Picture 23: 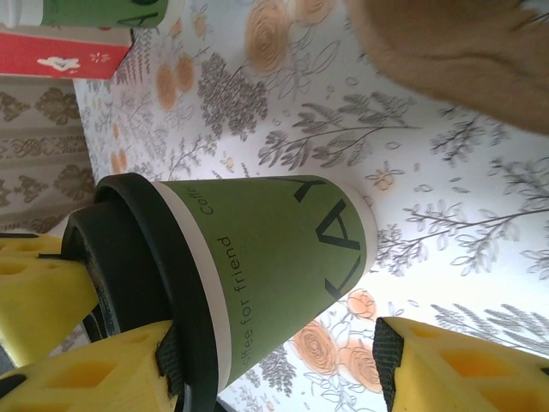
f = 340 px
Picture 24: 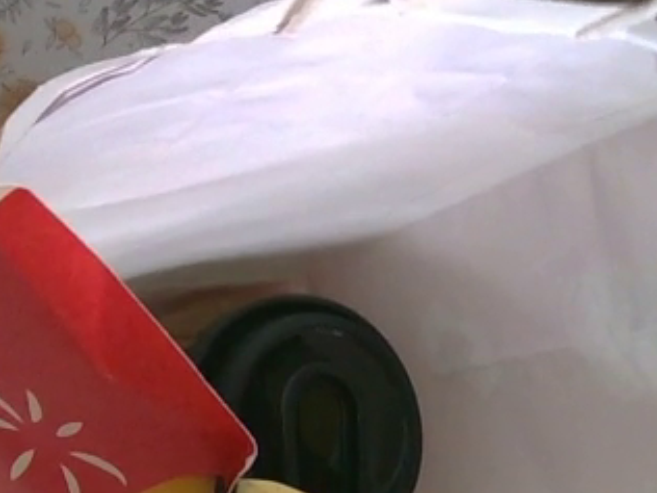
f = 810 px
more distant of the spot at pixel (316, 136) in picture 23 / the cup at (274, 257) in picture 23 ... the spot at pixel (316, 136) in picture 23
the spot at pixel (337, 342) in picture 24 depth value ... 268 mm
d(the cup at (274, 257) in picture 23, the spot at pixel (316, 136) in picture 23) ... 92 mm
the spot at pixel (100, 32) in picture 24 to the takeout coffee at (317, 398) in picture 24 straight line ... 250 mm
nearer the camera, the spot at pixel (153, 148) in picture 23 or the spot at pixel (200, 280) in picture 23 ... the spot at pixel (200, 280) in picture 23
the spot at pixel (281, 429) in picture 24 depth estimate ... 251 mm
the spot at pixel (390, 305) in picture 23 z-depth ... 168 mm
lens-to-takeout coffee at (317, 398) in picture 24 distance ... 263 mm
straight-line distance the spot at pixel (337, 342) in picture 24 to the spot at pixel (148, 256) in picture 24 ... 72 mm
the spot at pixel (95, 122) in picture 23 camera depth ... 508 mm
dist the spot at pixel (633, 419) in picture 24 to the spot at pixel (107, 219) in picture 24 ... 160 mm
